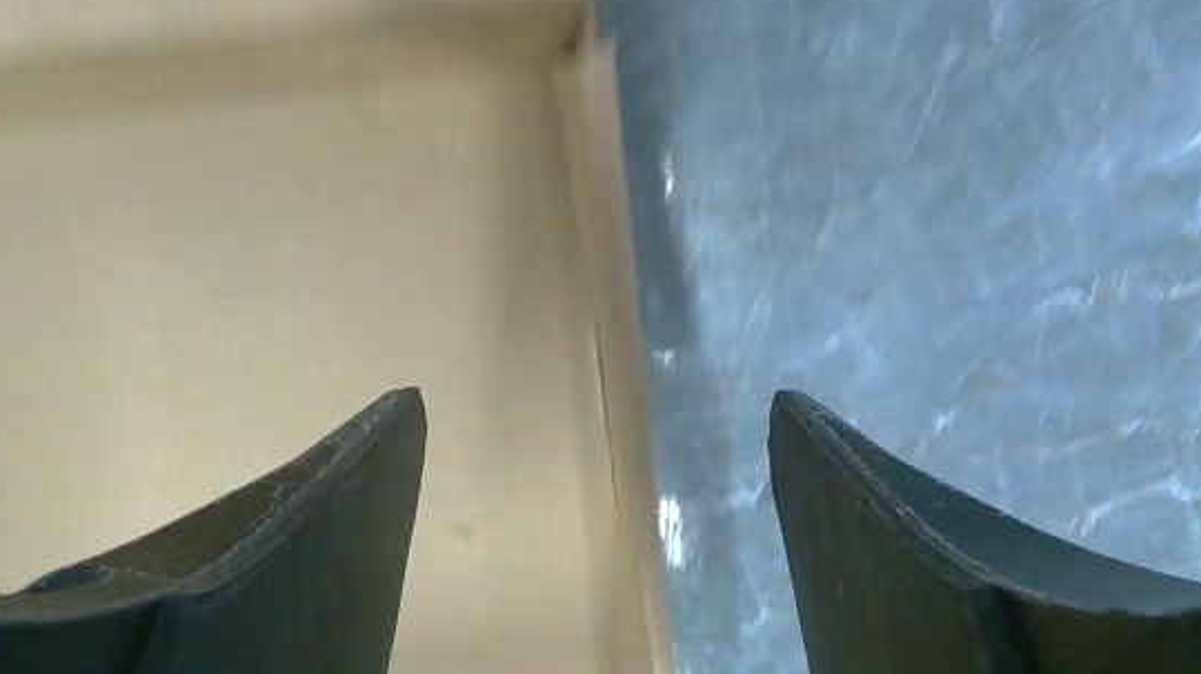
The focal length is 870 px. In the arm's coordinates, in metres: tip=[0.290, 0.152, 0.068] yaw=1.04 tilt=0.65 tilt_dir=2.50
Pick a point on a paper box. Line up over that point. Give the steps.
Paper box: pixel (234, 196)
Spot straight below the gripper: (576, 325)
Gap right in the picture ≈ -0.074 m
Gap up in the picture ≈ 0.032 m
Picture right, in the arm's axes = (cos(yaw), sin(yaw)) = (cos(1.04), sin(1.04)) = (0.506, 0.862)
Picture up, in the arm's axes = (-sin(yaw), cos(yaw)) = (-0.862, 0.506)
Move = gap right · picture right + gap up · picture up = -0.074 · (0.506, 0.862) + 0.032 · (-0.862, 0.506) = (-0.065, -0.048) m
New position = tip + move = (0.290, 0.152) + (-0.065, -0.048) = (0.225, 0.104) m
Distance to move = √((-0.065)² + (-0.048)²) = 0.081 m
Lined up before the move (within 0.02 m)? 0.081 ≥ 0.02, so no
